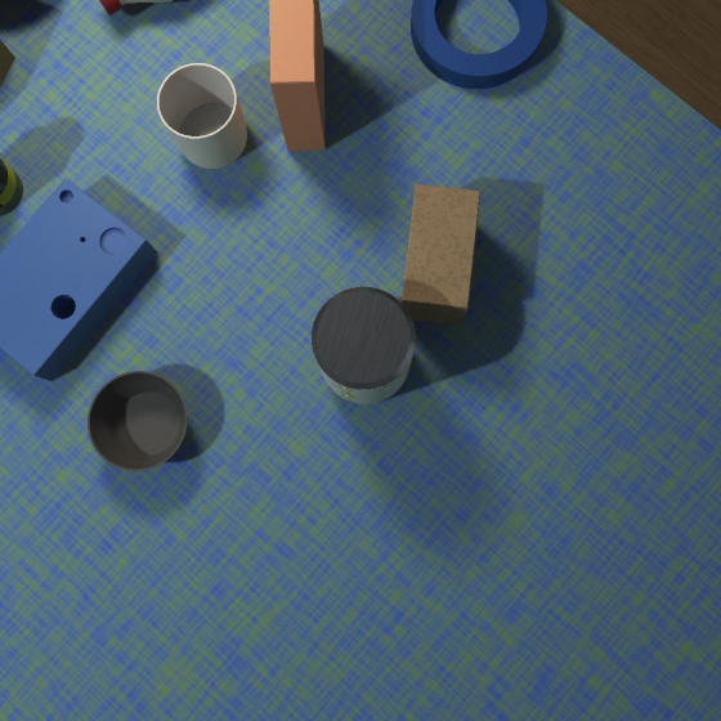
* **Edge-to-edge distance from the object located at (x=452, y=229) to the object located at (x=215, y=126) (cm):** 15.4
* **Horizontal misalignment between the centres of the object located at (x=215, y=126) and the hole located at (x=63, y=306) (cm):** 19.2
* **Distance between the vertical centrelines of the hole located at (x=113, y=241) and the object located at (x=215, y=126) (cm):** 12.6
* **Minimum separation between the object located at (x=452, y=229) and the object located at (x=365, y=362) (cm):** 0.8
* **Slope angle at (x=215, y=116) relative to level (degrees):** 0
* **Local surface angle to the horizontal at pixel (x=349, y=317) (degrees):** 0
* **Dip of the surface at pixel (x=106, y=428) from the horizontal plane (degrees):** 67
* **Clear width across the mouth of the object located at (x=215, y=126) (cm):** 6.0
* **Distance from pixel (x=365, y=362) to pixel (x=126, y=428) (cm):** 22.7
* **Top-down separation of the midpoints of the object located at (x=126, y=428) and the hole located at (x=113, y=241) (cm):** 14.6
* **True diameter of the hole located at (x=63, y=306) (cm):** 2.0
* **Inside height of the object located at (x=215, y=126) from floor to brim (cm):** 6.5
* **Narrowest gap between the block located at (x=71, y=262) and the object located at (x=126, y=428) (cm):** 4.7
